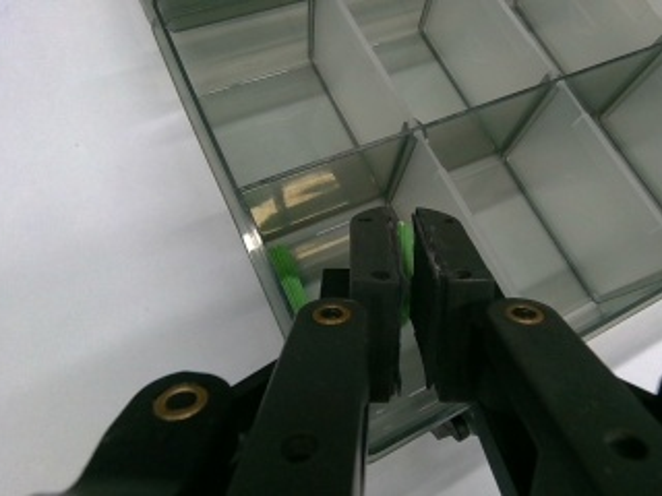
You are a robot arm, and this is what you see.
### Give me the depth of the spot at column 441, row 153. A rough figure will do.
14 cm

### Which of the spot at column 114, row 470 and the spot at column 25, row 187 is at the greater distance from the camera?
the spot at column 25, row 187

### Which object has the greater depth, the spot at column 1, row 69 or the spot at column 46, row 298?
the spot at column 1, row 69

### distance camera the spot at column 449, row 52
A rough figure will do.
17 cm

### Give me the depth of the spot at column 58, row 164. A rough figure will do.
15 cm

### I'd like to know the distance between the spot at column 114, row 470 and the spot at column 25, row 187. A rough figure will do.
13 cm

